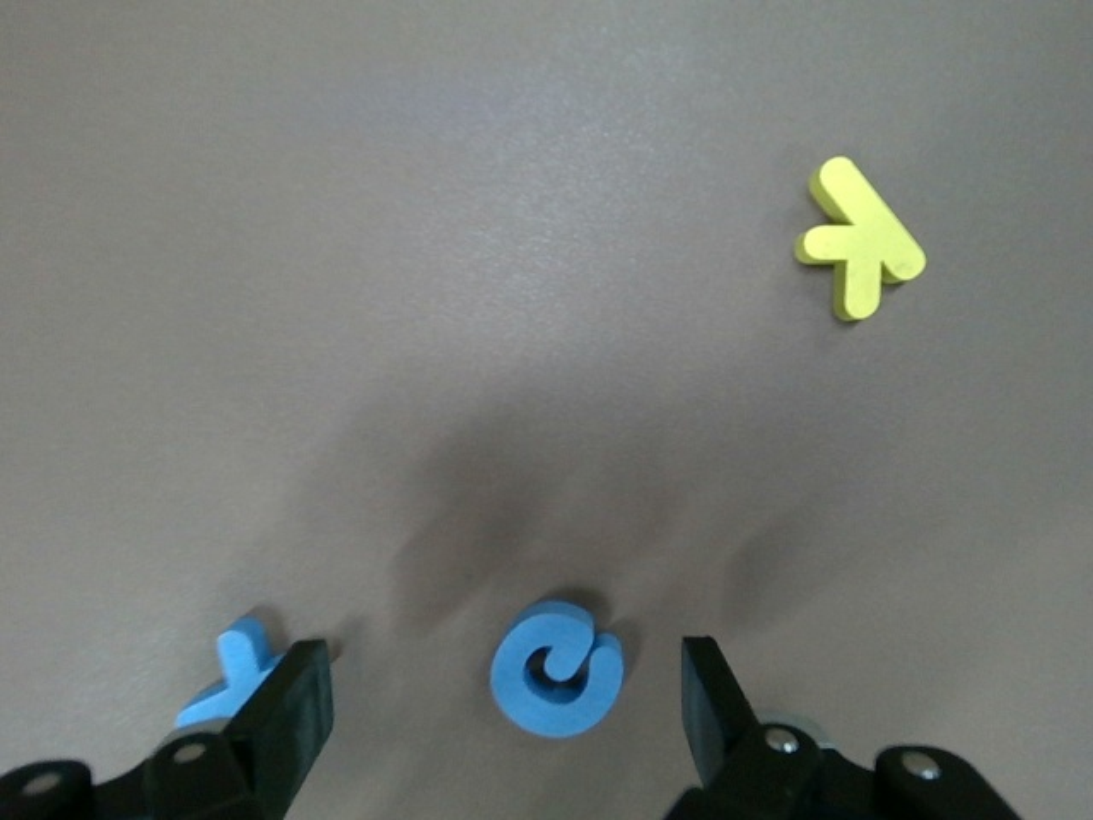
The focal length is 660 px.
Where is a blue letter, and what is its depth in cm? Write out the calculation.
Position in the image: (555, 665)
Edges: (509, 630), (605, 715)
Apparent size = √((605 - 509)² + (715 - 630)²) = 128 px
Actual size ≈ 3.1 cm
Depth = focal length · actual size / apparent size = 660 · 3.1 / 128 = 16.0 cm
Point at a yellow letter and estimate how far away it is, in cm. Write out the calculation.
Position in the image: (859, 257)
Edges: (815, 265), (886, 207)
Apparent size = √((886 - 815)² + (265 - 207)²) = 92 px
Actual size ≈ 2.0 cm
Depth = focal length · actual size / apparent size = 660 · 2.0 / 92 = 14.3 cm
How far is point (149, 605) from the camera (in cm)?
17.0
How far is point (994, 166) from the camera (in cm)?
15.6
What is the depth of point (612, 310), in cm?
16.1
